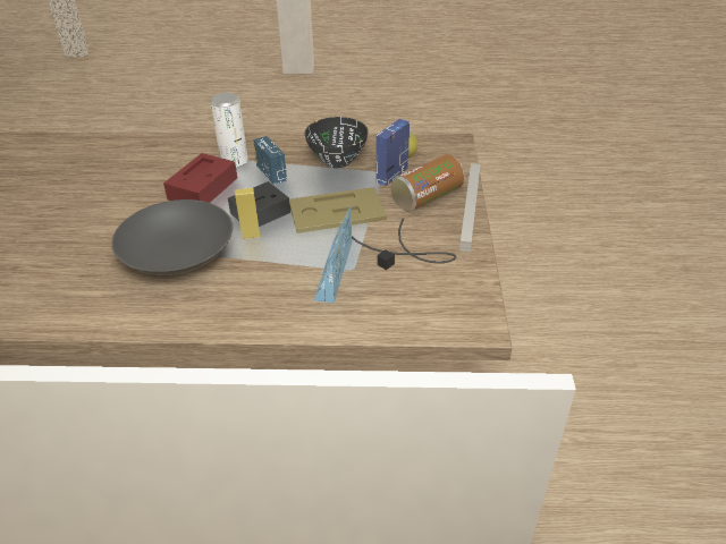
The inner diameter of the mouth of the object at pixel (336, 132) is 114 mm.
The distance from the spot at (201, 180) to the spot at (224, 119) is 124 mm.
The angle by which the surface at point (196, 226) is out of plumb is 61 deg.
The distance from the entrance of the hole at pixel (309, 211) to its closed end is 5 mm.
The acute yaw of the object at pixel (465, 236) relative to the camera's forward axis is 12 deg.
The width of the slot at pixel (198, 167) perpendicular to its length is 28 mm.
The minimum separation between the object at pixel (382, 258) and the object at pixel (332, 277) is 49 mm.
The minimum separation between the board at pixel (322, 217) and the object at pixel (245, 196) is 61 mm.
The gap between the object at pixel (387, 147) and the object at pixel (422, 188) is 42 mm.
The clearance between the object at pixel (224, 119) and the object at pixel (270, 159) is 21 mm.
